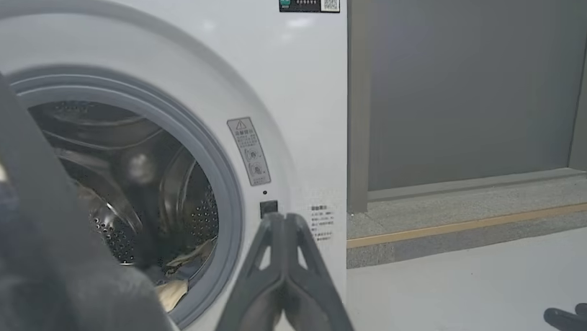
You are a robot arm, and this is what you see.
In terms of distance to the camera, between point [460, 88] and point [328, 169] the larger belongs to point [460, 88].
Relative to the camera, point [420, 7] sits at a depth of 1.53 metres.
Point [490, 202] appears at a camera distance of 1.62 metres.
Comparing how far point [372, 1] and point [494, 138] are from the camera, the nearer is point [372, 1].
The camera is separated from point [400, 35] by 1.53 metres.
